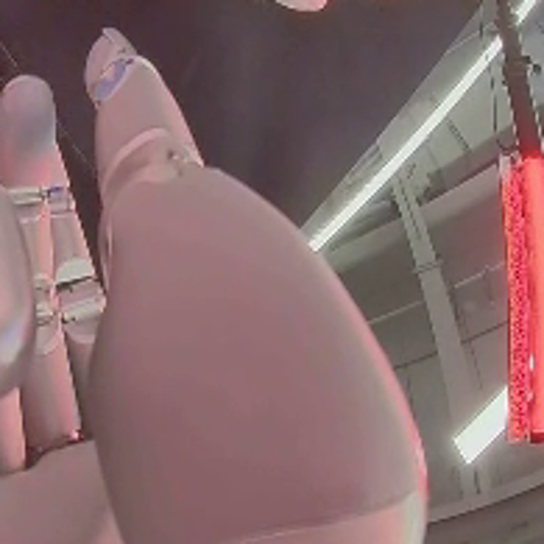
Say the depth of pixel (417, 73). 4.5 feet
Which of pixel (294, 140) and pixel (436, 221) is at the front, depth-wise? pixel (294, 140)
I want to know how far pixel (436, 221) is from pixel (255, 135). 7.7 feet
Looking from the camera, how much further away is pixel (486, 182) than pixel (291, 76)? 5.8 feet
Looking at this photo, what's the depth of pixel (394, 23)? 4.0 feet
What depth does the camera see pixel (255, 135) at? 4.0 feet
